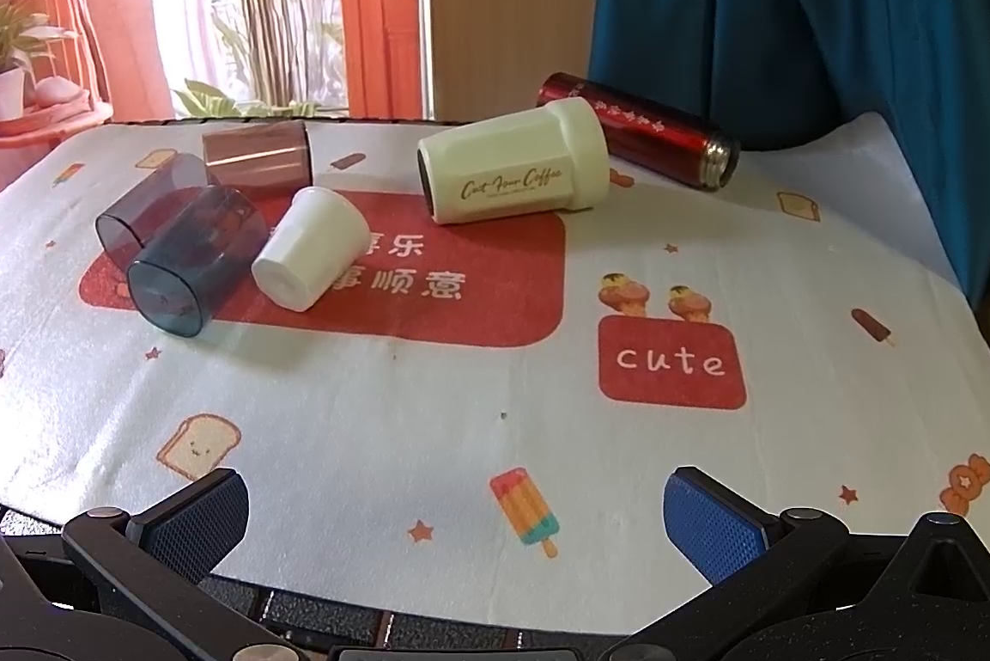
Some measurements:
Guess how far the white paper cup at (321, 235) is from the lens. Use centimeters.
About 40.0 centimeters.
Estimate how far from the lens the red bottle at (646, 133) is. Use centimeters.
About 53.2 centimeters.
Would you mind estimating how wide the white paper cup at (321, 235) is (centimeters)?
About 5.3 centimeters.
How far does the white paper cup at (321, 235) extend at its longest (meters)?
About 0.082 meters.
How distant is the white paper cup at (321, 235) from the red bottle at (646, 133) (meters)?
About 0.304 meters.
